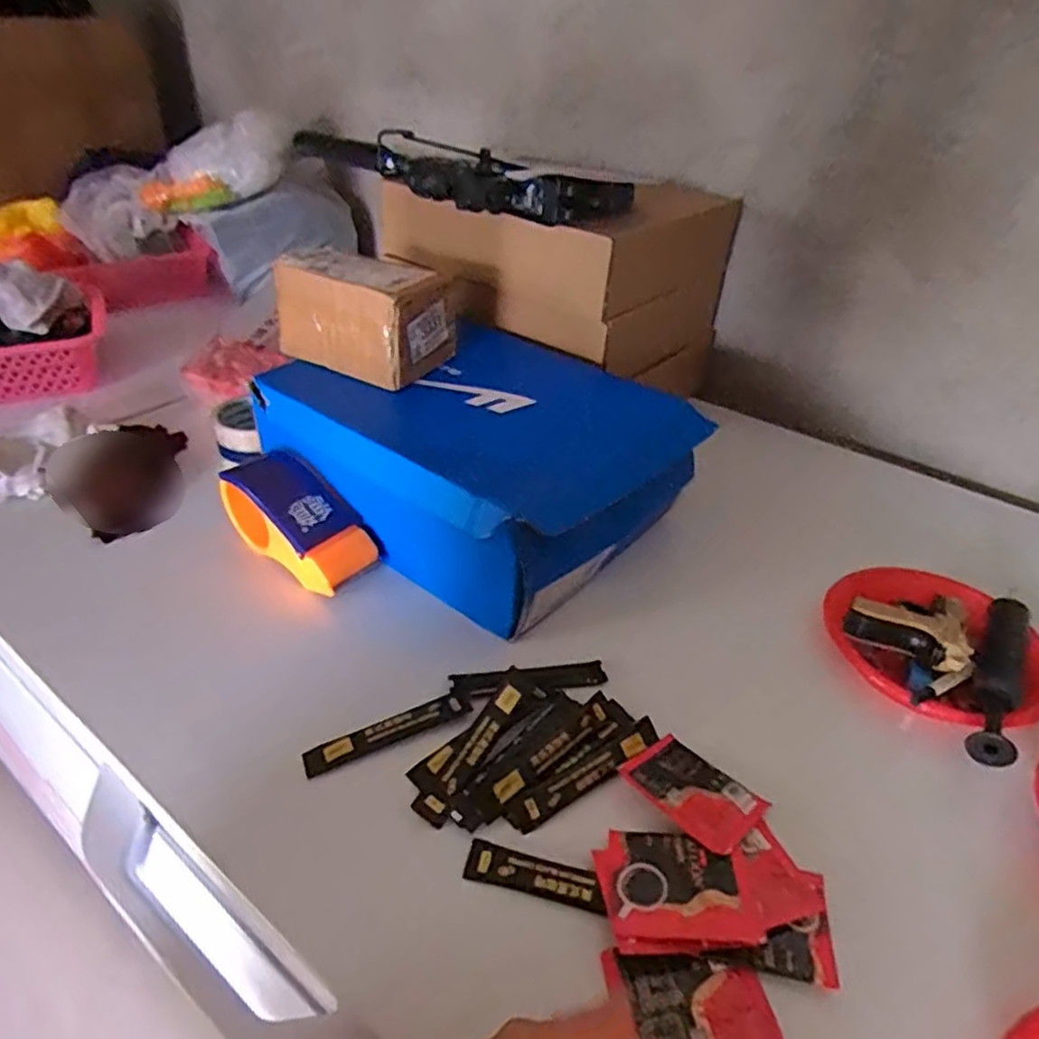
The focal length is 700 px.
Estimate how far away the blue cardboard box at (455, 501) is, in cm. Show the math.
Opposite edges: (267, 372), (588, 583)
True span ≈ 36.3 cm
Apparent span = √((588 − 267)² + (583 − 372)²) = 384 px
Depth = focal length × true span / apparent span = 700 × 36.3 / 384 = 66.2 cm
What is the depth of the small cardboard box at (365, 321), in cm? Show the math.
Opposite edges: (275, 293), (456, 343)
True span ≈ 18.1 cm
Apparent span = √((456 − 275)² + (343 − 293)²) = 188 px
Depth = focal length × true span / apparent span = 700 × 18.1 / 188 = 67.4 cm
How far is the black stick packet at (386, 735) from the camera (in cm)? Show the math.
Opposite edges: (303, 767), (466, 700)
True span ≈ 12.1 cm
Apparent span = √((466 − 303)² + (767 − 700)²) = 176 px
Depth = focal length × true span / apparent span = 700 × 12.1 / 176 = 48.1 cm
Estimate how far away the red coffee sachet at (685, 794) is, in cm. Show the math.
Opposite edges: (637, 754), (748, 833)
True span ≈ 8.7 cm
Apparent span = √((748 − 637)² + (833 − 754)²) = 136 px
Depth = focal length × true span / apparent span = 700 × 8.7 / 136 = 44.8 cm
